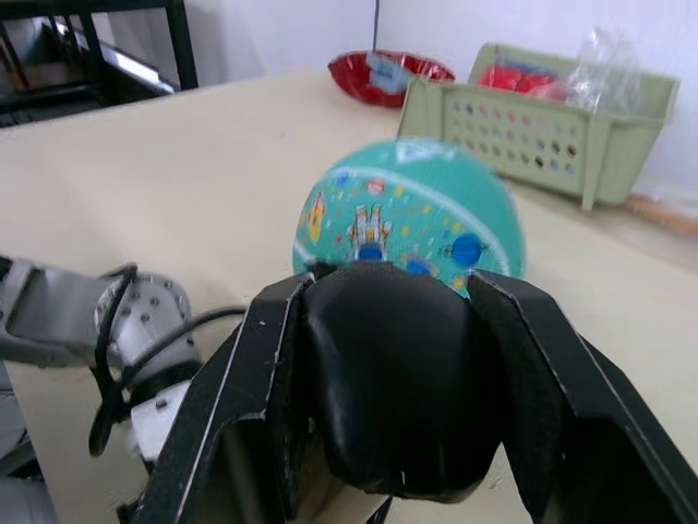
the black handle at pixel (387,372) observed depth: 6.8 centimeters
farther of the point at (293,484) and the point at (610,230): The point at (610,230)
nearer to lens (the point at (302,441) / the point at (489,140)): The point at (302,441)
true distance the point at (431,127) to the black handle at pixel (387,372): 56.3 centimeters
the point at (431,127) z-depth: 58.4 centimeters
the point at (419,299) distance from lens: 7.9 centimeters
